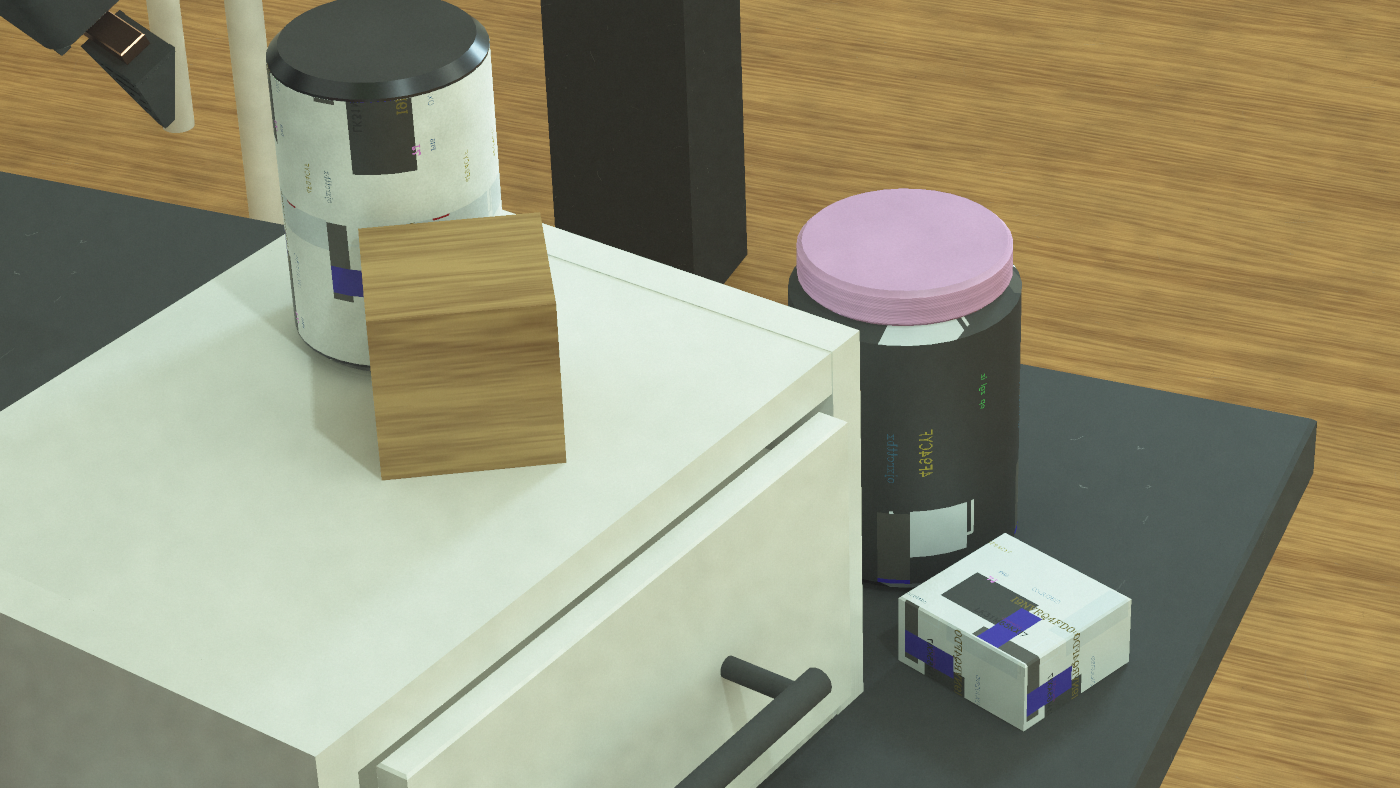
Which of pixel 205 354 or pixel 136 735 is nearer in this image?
pixel 136 735

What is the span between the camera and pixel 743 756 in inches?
43.68

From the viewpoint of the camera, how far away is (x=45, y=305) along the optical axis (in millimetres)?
1525

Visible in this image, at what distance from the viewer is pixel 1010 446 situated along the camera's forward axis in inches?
51.58

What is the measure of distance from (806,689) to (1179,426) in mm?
331

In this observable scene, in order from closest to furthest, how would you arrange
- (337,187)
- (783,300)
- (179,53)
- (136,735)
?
(136,735) < (337,187) < (783,300) < (179,53)

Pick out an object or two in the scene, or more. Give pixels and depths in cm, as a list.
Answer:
- can (374, 144): 112.2 cm
- box (1014, 630): 124.7 cm

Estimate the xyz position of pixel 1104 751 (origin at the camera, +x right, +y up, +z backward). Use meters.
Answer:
(0.144, -0.127, -1.234)

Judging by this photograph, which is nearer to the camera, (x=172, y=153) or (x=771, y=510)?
(x=771, y=510)

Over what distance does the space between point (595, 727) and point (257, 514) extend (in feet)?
0.418

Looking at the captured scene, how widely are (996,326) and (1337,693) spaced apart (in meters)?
1.090

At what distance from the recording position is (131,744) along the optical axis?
1.051m

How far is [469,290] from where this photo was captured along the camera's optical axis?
1.100 m

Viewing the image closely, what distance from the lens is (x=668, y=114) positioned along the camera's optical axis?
262.9 cm

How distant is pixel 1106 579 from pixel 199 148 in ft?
5.889

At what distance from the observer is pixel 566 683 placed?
3.526 ft

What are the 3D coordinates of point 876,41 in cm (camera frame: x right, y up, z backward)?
(15.9, 31.8, -312.6)

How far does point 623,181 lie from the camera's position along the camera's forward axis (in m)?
2.678
